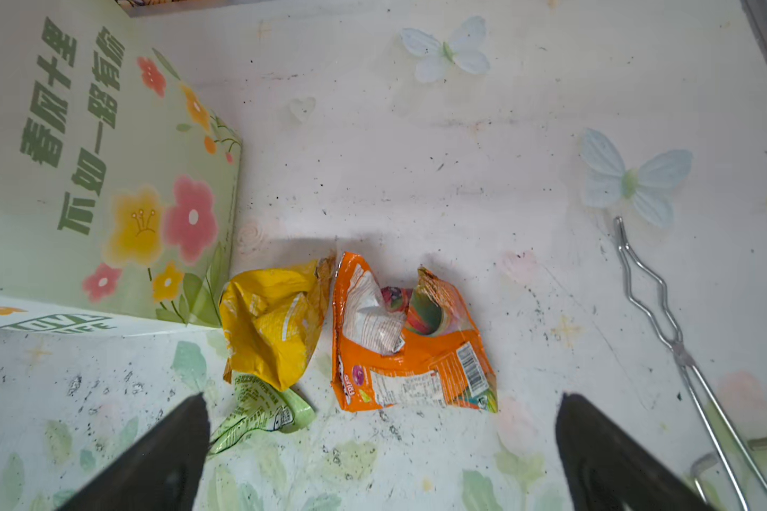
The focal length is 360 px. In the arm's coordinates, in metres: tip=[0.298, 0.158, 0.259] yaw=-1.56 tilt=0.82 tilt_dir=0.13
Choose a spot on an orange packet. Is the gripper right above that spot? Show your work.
Orange packet: pixel (408, 350)
Spot straight below the gripper: (410, 371)
Offset right in the picture ≈ 0.000 m
Offset up in the picture ≈ 0.014 m
Picture right, in the arm's axes = (cos(yaw), sin(yaw)) = (cos(-1.56), sin(-1.56)) = (0.011, -1.000)
Picture up, in the arm's axes = (-sin(yaw), cos(yaw)) = (1.000, 0.011)
Move = offset right · picture right + offset up · picture up = 0.000 · (0.011, -1.000) + 0.014 · (1.000, 0.011) = (0.014, 0.000) m
Target = tip + move = (0.298, 0.158) + (0.014, 0.000) = (0.312, 0.158) m
Length of the move = √(0.014² + 0.000²) = 0.014 m
Lined up (within 0.02 m)? 0.014 < 0.02, so yes
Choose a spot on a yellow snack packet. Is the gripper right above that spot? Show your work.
Yellow snack packet: pixel (274, 304)
Spot straight below the gripper: (410, 371)
Offset right in the picture ≈ -0.110 m
Offset up in the picture ≈ 0.048 m
Picture right, in the arm's axes = (cos(yaw), sin(yaw)) = (cos(-1.56), sin(-1.56)) = (0.011, -1.000)
Picture up, in the arm's axes = (-sin(yaw), cos(yaw)) = (1.000, 0.011)
Move = offset right · picture right + offset up · picture up = -0.110 · (0.011, -1.000) + 0.048 · (1.000, 0.011) = (0.047, 0.111) m
Target = tip + move = (0.298, 0.158) + (0.047, 0.111) = (0.345, 0.269) m
Length of the move = √(0.047² + 0.111²) = 0.121 m
Lined up (within 0.02 m)? 0.121 ≥ 0.02, so no
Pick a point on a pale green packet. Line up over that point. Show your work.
Pale green packet: pixel (271, 410)
Spot straight below the gripper: (410, 371)
Offset right in the picture ≈ -0.119 m
Offset up in the picture ≈ -0.031 m
Picture right, in the arm's axes = (cos(yaw), sin(yaw)) = (cos(-1.56), sin(-1.56)) = (0.011, -1.000)
Picture up, in the arm's axes = (-sin(yaw), cos(yaw)) = (1.000, 0.011)
Move = offset right · picture right + offset up · picture up = -0.119 · (0.011, -1.000) + (-0.031) · (1.000, 0.011) = (-0.032, 0.119) m
Target = tip + move = (0.298, 0.158) + (-0.032, 0.119) = (0.266, 0.277) m
Length of the move = √((-0.032)² + 0.119²) = 0.123 m
Lined up before moving (within 0.02 m)? 0.123 ≥ 0.02, so no
